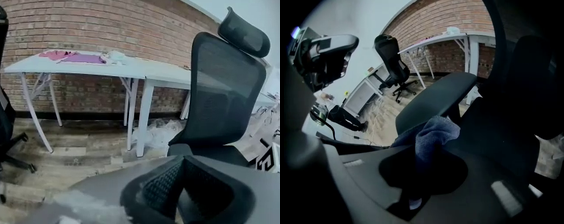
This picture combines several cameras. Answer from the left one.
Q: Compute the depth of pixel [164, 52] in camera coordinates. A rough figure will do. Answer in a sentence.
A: From where the picture was taken, pixel [164, 52] is about 105 cm away.
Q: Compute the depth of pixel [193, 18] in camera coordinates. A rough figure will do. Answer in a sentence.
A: From where the picture was taken, pixel [193, 18] is about 83 cm away.
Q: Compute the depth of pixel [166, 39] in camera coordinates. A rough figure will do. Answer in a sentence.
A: From where the picture was taken, pixel [166, 39] is about 97 cm away.
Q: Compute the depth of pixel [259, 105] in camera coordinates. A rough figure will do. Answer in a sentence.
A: From where the picture was taken, pixel [259, 105] is about 68 cm away.
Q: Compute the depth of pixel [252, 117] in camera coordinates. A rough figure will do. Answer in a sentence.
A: From where the picture was taken, pixel [252, 117] is about 184 cm away.
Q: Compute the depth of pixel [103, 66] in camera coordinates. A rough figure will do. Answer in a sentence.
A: From where the picture was taken, pixel [103, 66] is about 60 cm away.
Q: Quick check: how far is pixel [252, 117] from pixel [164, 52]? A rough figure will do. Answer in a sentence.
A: The Euclidean distance from pixel [252, 117] to pixel [164, 52] measures 278 cm.
